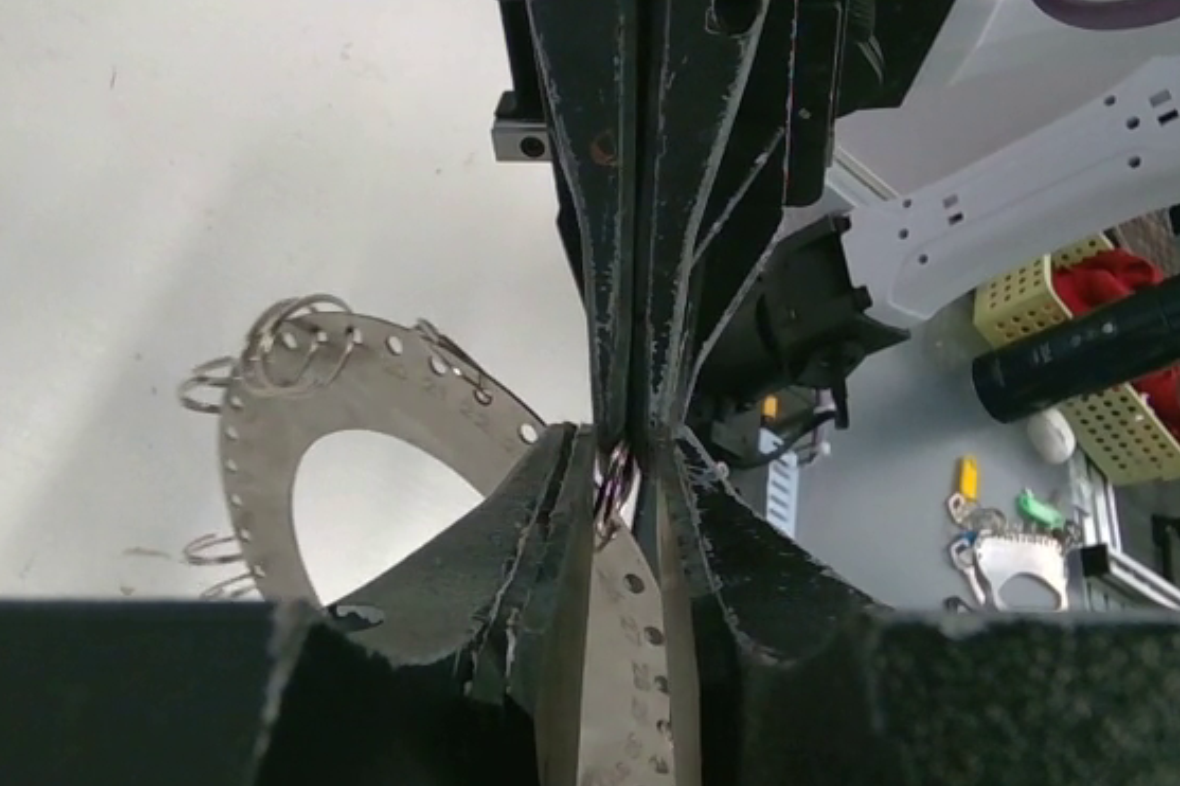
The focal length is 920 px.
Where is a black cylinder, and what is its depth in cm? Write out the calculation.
Position in the image: (1172, 323)
Edge pixels: (1093, 312), (1118, 384)
Size in the image = √((1118 - 1093)² + (384 - 312)²) = 76 px
Real size ≈ 6.5 cm
Distance = focal length × real size / size in the image = 920 × 6.5 / 76 = 78.7 cm
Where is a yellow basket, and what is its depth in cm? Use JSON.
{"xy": [1134, 452], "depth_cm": 92.3}
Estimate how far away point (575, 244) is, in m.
0.205
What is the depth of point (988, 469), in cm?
81.0
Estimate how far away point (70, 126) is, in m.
0.421
